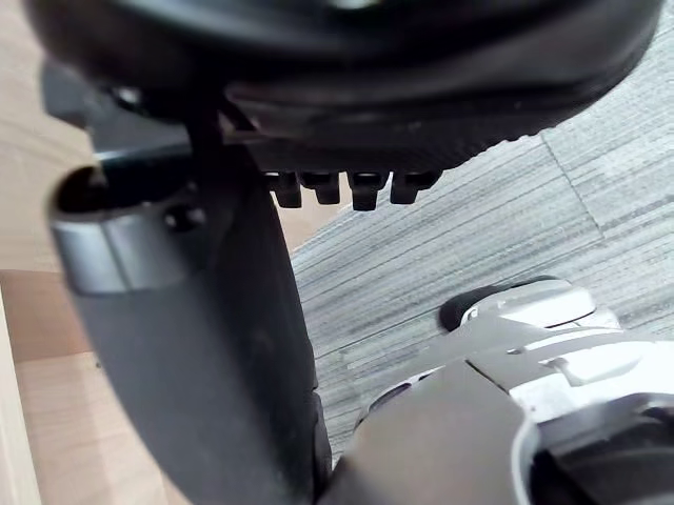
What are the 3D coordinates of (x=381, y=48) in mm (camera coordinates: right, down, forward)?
(5, -27, 43)

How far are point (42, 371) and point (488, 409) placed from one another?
0.76m

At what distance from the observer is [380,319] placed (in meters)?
0.60

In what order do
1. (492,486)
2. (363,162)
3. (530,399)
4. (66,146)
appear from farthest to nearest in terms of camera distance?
(66,146)
(530,399)
(492,486)
(363,162)

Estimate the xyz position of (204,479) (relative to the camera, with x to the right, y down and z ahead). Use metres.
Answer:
(-0.026, 0.043, 0.060)

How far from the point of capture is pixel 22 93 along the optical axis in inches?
7.56

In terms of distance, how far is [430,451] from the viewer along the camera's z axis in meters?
0.09

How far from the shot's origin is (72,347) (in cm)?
57.4

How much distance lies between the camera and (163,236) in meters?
0.04

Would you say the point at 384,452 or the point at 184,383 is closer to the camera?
the point at 184,383

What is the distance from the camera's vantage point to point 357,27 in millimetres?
40

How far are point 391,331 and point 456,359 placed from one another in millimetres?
464

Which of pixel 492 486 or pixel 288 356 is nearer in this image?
pixel 288 356

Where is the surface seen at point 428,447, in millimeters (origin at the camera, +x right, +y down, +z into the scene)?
(24, 55, 89)

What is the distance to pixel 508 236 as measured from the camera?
0.54 meters

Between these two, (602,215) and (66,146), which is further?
(602,215)

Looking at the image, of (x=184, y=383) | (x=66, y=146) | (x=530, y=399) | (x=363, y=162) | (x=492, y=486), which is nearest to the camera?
(x=184, y=383)

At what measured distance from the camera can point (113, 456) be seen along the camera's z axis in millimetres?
609

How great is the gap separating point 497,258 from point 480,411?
1.570ft

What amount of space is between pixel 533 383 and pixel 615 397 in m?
0.03

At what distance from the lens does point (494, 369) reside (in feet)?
0.38

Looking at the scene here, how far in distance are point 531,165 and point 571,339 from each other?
517 millimetres

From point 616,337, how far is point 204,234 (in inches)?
4.81
